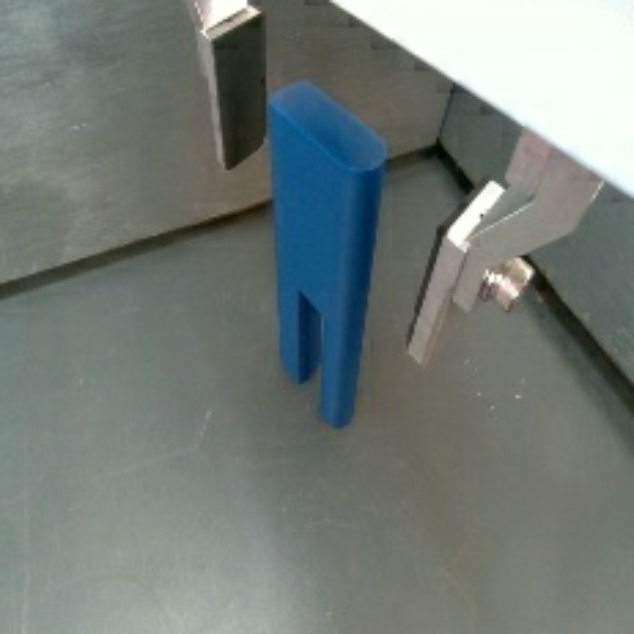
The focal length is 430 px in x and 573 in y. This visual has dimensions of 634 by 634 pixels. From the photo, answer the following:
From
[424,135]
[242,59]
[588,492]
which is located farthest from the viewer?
[424,135]

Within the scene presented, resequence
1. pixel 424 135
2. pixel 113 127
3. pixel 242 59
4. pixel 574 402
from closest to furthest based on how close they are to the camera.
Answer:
pixel 242 59
pixel 574 402
pixel 113 127
pixel 424 135

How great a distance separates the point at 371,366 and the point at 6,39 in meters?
0.214

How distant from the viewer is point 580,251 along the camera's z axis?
212 mm

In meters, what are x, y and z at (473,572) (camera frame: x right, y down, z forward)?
(0.057, 0.070, 0.159)

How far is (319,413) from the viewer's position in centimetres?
19.0

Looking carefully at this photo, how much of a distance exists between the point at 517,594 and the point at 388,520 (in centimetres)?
4.8

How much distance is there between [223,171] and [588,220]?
0.615 ft

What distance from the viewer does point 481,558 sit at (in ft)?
0.531

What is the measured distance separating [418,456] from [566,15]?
14.0cm

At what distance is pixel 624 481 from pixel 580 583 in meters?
0.041

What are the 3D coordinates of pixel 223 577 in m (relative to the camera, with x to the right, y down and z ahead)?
(-0.034, 0.072, 0.156)

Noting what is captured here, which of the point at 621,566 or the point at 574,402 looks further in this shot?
the point at 574,402

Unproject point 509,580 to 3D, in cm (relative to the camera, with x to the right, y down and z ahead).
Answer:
(7.0, 7.2, 15.8)

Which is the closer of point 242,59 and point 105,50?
point 242,59

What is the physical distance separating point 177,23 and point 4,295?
142 mm

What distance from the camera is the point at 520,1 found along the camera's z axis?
68mm

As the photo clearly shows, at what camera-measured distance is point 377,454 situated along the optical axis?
18.1 centimetres

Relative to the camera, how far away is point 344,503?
171 mm

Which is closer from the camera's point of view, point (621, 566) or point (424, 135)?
point (621, 566)

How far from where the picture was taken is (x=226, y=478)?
0.571 feet

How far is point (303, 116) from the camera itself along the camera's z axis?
0.122m

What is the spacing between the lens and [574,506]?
0.173m
